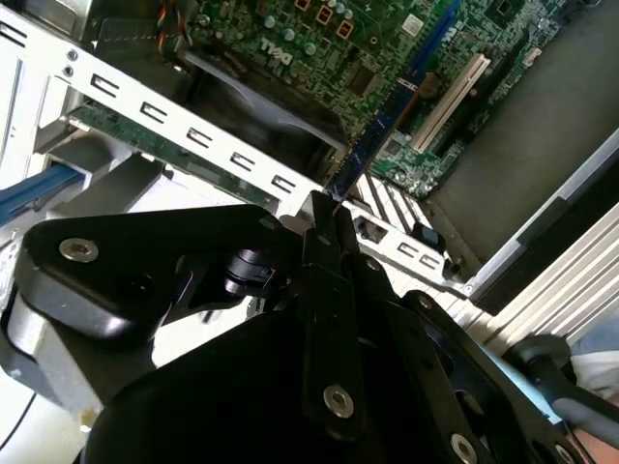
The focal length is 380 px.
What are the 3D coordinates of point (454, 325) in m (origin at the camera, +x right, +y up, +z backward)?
(0.043, -0.028, -0.112)

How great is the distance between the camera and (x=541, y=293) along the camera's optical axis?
1.423 feet

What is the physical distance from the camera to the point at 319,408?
6.0 centimetres

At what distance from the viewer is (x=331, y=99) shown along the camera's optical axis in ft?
1.04

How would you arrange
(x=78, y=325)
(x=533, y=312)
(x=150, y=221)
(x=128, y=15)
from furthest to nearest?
1. (x=533, y=312)
2. (x=128, y=15)
3. (x=150, y=221)
4. (x=78, y=325)

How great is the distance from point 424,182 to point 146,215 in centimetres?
30.6

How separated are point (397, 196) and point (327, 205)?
199mm

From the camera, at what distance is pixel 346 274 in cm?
11.9

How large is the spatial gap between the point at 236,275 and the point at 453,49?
0.28 metres

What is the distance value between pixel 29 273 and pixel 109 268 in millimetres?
12

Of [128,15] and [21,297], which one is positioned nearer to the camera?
[21,297]

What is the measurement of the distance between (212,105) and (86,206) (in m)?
0.12

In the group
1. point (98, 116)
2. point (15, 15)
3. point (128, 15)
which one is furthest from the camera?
point (98, 116)

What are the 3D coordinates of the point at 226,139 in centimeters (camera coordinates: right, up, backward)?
(-3.8, 4.2, -17.6)

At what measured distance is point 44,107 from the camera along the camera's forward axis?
8.75 inches

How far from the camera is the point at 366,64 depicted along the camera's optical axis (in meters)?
0.31

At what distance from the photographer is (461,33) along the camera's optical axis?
29.5 centimetres

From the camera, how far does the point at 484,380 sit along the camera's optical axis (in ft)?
0.31

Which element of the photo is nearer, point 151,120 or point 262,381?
point 262,381

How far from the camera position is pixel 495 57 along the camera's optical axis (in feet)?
1.00

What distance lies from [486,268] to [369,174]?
150mm

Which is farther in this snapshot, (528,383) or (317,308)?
(528,383)

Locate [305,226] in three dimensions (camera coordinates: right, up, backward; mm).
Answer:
(-1, 2, -130)
